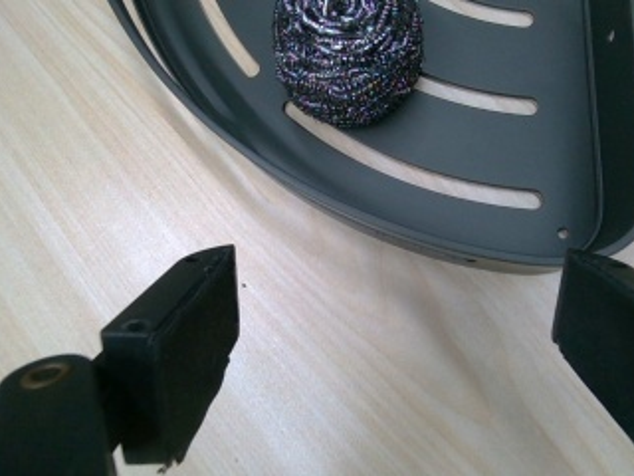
From the viewpoint of this photo, the scourer @ (349,56) is 155 mm away.
Of point (426,48) and point (567,367), nearest the camera position is point (567,367).
The estimated distance from point (567,367) to the scourer @ (349,56) is 144 mm.
The distance from the camera to point (516,110) is 178 mm.
